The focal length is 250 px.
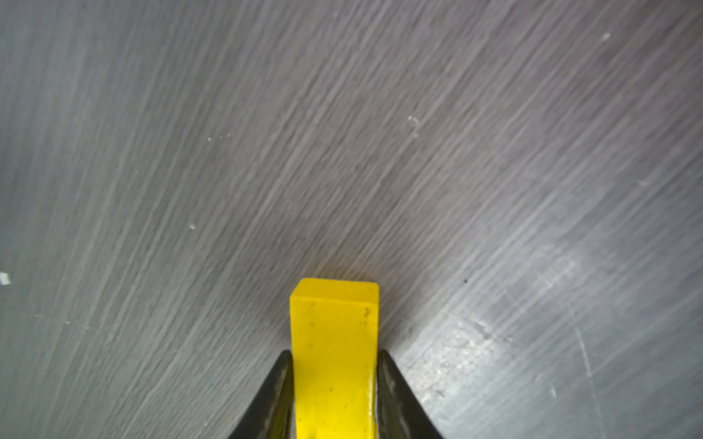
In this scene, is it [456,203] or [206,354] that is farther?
[206,354]

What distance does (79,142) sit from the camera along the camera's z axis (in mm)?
107

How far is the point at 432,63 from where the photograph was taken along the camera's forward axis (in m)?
0.077

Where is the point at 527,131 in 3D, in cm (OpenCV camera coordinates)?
(5.8, -2.6, 7.6)

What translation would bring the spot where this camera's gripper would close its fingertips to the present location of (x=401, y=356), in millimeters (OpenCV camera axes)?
(24, 0, 4)

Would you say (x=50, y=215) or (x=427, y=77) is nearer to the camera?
(x=427, y=77)

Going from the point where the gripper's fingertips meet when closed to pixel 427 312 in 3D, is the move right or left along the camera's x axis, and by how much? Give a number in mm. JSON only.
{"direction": "right", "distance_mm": 32}

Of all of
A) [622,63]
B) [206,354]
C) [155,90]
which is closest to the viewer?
[622,63]

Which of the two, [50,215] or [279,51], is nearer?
[279,51]

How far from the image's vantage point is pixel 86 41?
97mm

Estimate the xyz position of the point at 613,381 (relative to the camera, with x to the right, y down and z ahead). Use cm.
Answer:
(9.5, 5.2, 8.6)

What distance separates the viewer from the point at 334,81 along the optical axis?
83 mm

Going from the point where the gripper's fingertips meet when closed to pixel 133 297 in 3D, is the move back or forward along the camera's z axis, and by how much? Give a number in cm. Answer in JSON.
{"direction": "forward", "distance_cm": 2.3}

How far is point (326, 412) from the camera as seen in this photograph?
0.290ft

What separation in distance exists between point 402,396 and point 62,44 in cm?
17.6

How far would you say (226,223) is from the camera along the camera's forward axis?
10.1 centimetres

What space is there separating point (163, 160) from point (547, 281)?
151 mm

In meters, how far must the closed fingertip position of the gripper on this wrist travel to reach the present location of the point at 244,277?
0.051

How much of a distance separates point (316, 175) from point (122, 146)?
85mm

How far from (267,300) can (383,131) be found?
79 millimetres

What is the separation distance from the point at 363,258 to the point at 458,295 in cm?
3.7

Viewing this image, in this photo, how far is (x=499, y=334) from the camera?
0.294 ft

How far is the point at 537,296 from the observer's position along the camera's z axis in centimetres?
8.5

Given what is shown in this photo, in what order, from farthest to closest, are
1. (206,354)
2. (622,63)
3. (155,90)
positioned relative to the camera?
1. (206,354)
2. (155,90)
3. (622,63)

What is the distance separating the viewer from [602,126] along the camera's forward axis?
72 mm

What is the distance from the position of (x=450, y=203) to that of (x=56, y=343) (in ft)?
0.700

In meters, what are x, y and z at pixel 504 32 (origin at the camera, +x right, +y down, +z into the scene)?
(0.048, -0.052, 0.072)
